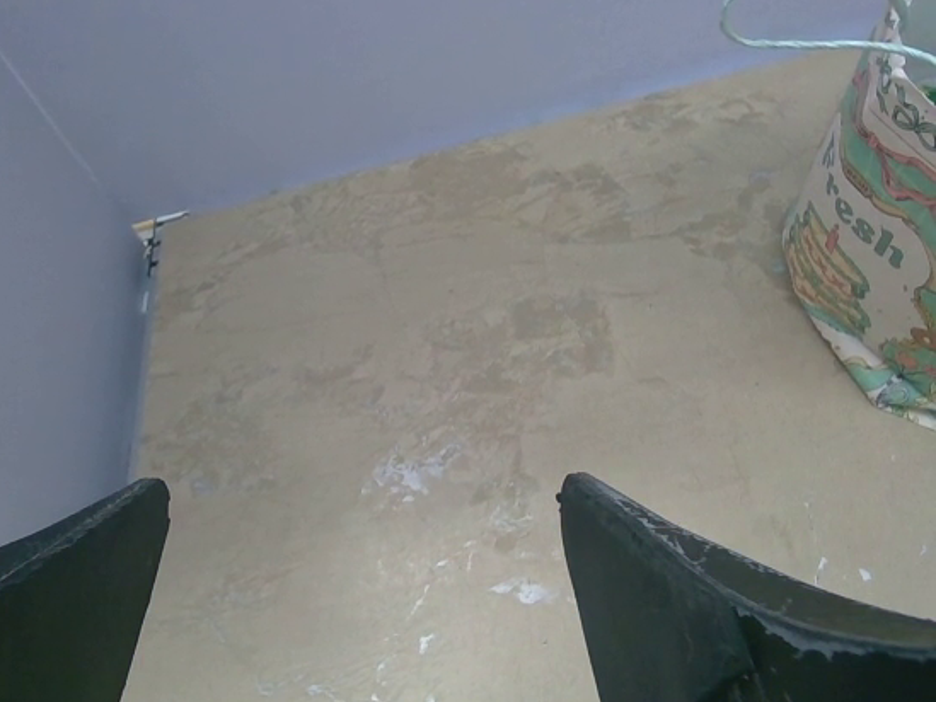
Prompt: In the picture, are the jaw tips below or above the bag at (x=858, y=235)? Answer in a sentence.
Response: The jaw tips appear below the bag at (x=858, y=235) in the picture.

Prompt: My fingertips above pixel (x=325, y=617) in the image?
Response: Yes.

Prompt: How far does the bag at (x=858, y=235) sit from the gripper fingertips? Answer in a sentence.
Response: I estimate 355 millimeters.

